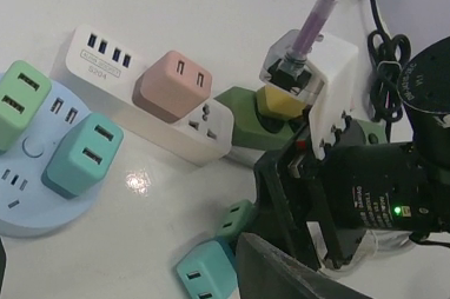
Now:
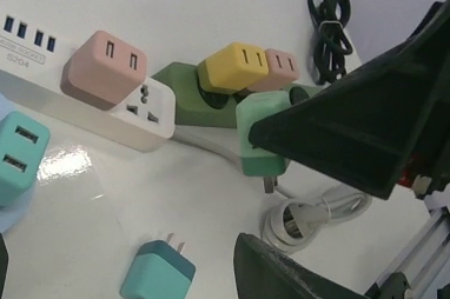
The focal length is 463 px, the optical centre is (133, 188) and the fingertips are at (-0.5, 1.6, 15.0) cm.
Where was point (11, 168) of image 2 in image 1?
[88, 160]
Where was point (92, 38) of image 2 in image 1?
[165, 57]
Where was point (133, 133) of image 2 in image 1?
[193, 147]
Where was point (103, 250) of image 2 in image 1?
[157, 248]
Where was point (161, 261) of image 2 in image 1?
[210, 265]
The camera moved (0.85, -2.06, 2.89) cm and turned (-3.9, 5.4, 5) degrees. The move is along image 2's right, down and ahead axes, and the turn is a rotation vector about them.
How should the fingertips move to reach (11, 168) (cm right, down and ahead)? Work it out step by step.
In image 1: (88, 160)
Lens distortion: small
With the camera's turn undone = (88, 160) rotated by (3.9, -5.4, -5) degrees = (39, 134)
Disparity in y = 134 − 168 = -34 px
Pixels from centre = 134 − 188 = -54 px
Depth = (focal length × move down − pixels from centre × move ahead) / disparity = (463 × (-2.06) − (-54) × 2.89) / (-34) = (-953.78 − (-156.06)) / (-34) = -797.72 / (-34) = 23.5 cm
Right of the camera = (x − centre x) × depth / focal length = (11 − 133) × 23.5 / 463 = -6.2 cm
Down from the camera = (y − centre y) × depth / focal length = (168 − 188) × 23.5 / 463 = -1.0 cm
Offset = (right, down, depth) − fingertips = (-6.2, -1.0, 23.5) − (-0.5, 1.6, 15.0) = (-5.7, -2.6, 8.5) cm
Between the fingers? no
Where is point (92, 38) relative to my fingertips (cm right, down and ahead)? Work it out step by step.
In image 1: (165, 57)
Lens distortion: small
With the camera's turn undone = (165, 57) rotated by (3.9, -5.4, -5) degrees = (108, 22)
Disparity in x = 108 − 92 = 16 px
Pixels from centre = 108 − 133 = -25 px
Depth = (focal length × move right − pixels from centre × move ahead) / disparity = (463 × 0.85 − (-25) × 2.89) / 16 = (393.55 − (-72.25)) / 16 = 465.8 / 16 = 29.1 cm
Right of the camera = (x − centre x) × depth / focal length = (92 − 133) × 29.1 / 463 = -2.6 cm
Down from the camera = (y − centre y) × depth / focal length = (38 − 188) × 29.1 / 463 = -9.4 cm
Offset = (right, down, depth) − fingertips = (-2.6, -9.4, 29.1) − (-0.5, 1.6, 15.0) = (-2.1, -11.0, 14.1) cm
Between the fingers? no
